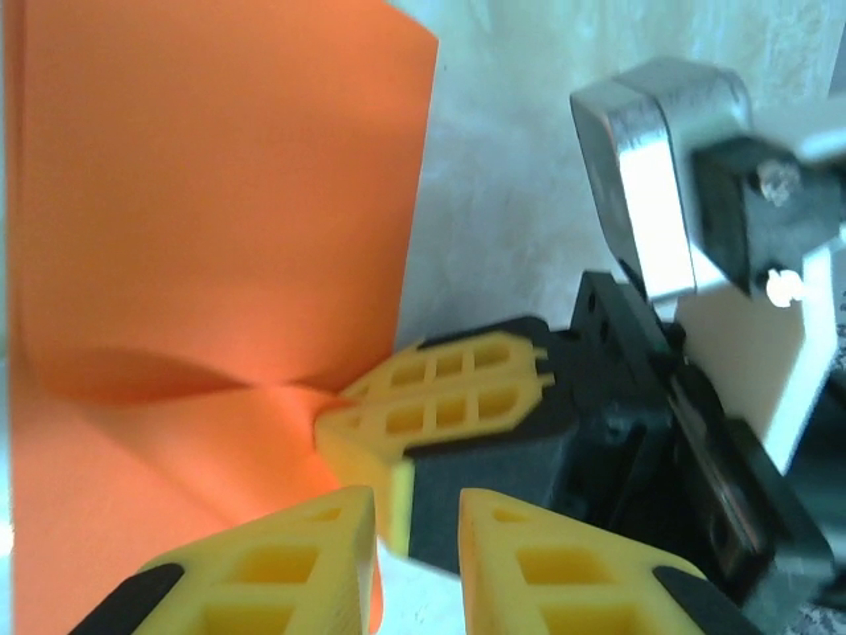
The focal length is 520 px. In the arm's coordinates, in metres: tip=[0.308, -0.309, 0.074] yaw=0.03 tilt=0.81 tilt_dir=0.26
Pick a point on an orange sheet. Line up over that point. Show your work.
Orange sheet: pixel (213, 158)
Going straight down, the gripper lands at: (254, 407)
Gap right in the picture: about -0.004 m
Gap up in the picture: about 0.061 m
Picture right, in the arm's axes = (cos(yaw), sin(yaw)) = (cos(0.03), sin(0.03)) = (1.000, 0.030)
Picture up, in the arm's axes = (-sin(yaw), cos(yaw)) = (-0.030, 1.000)
Move = gap right * picture right + gap up * picture up = -0.004 * (1.000, 0.030) + 0.061 * (-0.030, 1.000) = (-0.006, 0.061) m
Goal = tip + move = (0.308, -0.309) + (-0.006, 0.061) = (0.302, -0.248) m
Distance to move = sqrt((-0.006)^2 + 0.061^2) = 0.061 m
Lined up before the move (within 0.02 m)? 0.061 >= 0.02, so no
